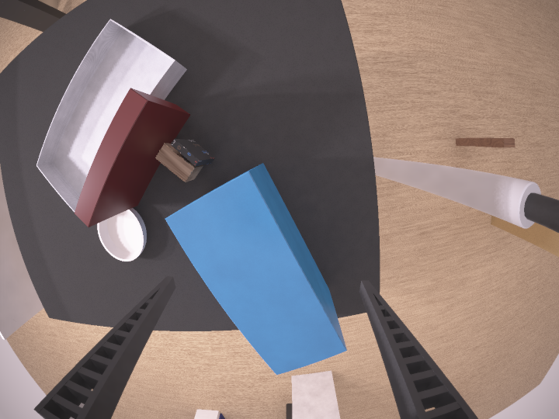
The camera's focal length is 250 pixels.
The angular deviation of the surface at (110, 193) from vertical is 0°.
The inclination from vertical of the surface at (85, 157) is 90°.
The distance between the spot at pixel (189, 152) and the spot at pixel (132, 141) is 6.4 cm.
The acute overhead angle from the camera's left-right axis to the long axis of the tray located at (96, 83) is 51°.
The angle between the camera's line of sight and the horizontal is 77°.
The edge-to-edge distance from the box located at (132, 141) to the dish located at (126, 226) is 0.4 cm.
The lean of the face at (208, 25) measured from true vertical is 90°.
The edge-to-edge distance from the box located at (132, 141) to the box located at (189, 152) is 2.4 cm.
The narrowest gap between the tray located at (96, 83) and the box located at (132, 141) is 2.1 cm.
